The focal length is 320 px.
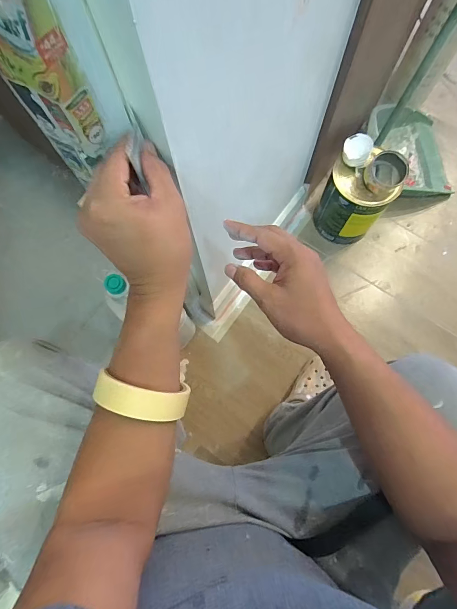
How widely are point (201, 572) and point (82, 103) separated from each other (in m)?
0.41

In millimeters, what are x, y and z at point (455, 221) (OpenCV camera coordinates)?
(659, -242, 942)

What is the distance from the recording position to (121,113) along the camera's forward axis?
0.27 m

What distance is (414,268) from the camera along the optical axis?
0.91m

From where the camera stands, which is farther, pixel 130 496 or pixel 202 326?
pixel 202 326

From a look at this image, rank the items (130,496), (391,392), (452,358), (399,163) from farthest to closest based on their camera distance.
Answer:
(452,358)
(399,163)
(391,392)
(130,496)

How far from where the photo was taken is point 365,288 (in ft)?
2.97

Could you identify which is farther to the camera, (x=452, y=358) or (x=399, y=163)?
(x=452, y=358)

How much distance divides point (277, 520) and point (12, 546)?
0.952ft

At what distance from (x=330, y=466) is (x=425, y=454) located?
131 mm

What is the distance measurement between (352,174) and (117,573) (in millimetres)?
812

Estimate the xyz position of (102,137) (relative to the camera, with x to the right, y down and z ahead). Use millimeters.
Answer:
(-104, -138, 269)

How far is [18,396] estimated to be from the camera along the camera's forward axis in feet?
1.21

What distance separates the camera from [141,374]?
11.45 inches

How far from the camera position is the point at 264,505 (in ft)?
1.29

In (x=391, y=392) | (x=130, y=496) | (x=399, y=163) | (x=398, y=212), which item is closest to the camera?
(x=130, y=496)

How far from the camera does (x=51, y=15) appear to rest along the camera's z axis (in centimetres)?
18.7

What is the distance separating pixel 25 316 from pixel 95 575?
72.4 centimetres

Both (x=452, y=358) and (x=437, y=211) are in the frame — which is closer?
(x=452, y=358)

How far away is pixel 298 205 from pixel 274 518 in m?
0.77

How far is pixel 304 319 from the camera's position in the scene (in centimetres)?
30.9

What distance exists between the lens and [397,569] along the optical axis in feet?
1.21

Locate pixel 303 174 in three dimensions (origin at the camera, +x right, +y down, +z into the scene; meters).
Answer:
(0.187, -0.325, 0.812)
